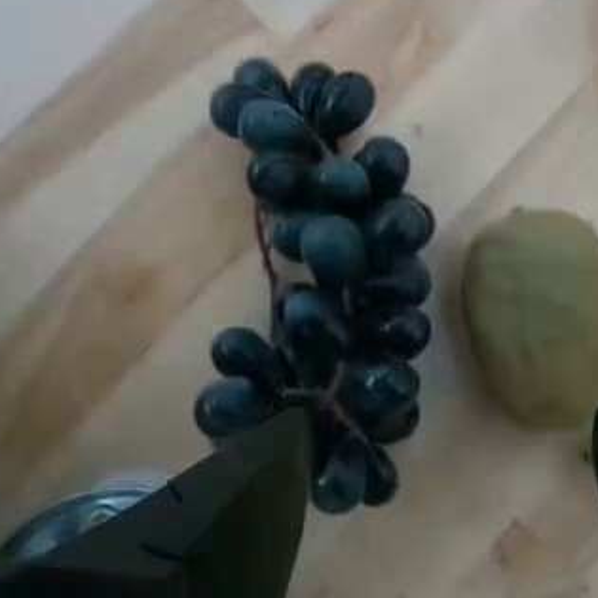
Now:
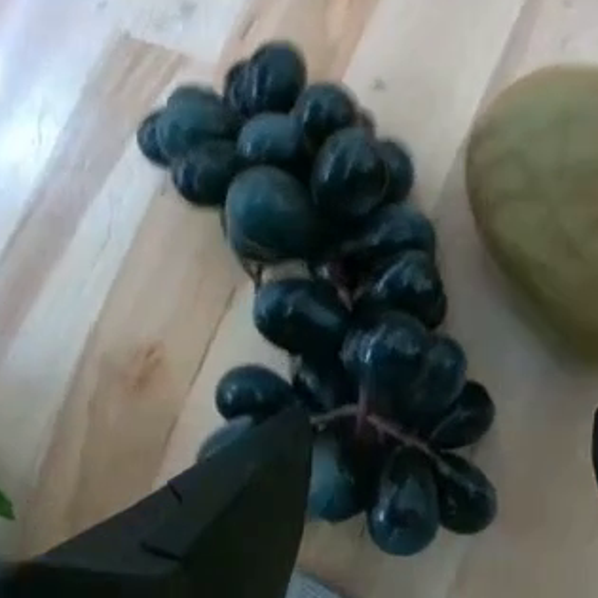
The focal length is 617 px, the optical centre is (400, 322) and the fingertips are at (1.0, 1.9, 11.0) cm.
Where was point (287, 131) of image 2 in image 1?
[357, 181]
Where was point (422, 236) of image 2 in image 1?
[422, 292]
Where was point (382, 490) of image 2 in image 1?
[330, 463]
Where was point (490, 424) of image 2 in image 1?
[412, 433]
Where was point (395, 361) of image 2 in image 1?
[388, 392]
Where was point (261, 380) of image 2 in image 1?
[253, 343]
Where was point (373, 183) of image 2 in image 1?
[409, 245]
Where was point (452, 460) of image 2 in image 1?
[378, 452]
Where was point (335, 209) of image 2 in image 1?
[376, 256]
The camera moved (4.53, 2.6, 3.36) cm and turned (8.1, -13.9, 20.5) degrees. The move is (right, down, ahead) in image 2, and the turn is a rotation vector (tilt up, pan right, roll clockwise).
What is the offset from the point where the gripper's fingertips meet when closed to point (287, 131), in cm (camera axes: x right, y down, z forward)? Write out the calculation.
Match in image 1: (357, 181)
Lens distortion: small
With the camera's turn undone = (357, 181) rotated by (-8.1, 13.9, -20.5) degrees = (473, 266)
Disparity in x = 473 - 287 = 186 px
Pixels from centre = 473 - 400 = 73 px
Depth = (focal length * move right - pixels from centre * move ahead) / disparity = (617 * 4.53 - 73 * 3.36) / 186 = (2795.01 - 245.28) / 186 = 2549.73 / 186 = 13.7 cm
Right of the camera = (x - centre x) * depth / focal length = (287 - 400) * 13.7 / 617 = -2.5 cm
Down from the camera = (y - centre y) * depth / focal length = (131 - 322) * 13.7 / 617 = -4.2 cm
Offset = (right, down, depth) - fingertips = (-2.5, -4.2, 13.7) - (1.0, 1.9, 11.0) = (-3.5, -6.1, 2.7) cm
Would the fingertips close on that exact spot? no
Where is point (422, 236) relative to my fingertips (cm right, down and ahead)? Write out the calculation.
Match in image 1: (422, 292)
Lens distortion: small
With the camera's turn undone = (422, 292) rotated by (-8.1, 13.9, -20.5) degrees = (577, 345)
Disparity in x = 577 - 422 = 155 px
Pixels from centre = 577 - 400 = 177 px
Depth = (focal length * move right - pixels from centre * move ahead) / disparity = (617 * 4.53 - 177 * 3.36) / 155 = (2795.01 - 594.72) / 155 = 2200.29 / 155 = 14.2 cm
Right of the camera = (x - centre x) * depth / focal length = (422 - 400) * 14.2 / 617 = 0.5 cm
Down from the camera = (y - centre y) * depth / focal length = (236 - 322) * 14.2 / 617 = -2.0 cm
Offset = (right, down, depth) - fingertips = (0.5, -2.0, 14.2) - (1.0, 1.9, 11.0) = (-0.5, -3.9, 3.2) cm
Would the fingertips close on that exact spot? no
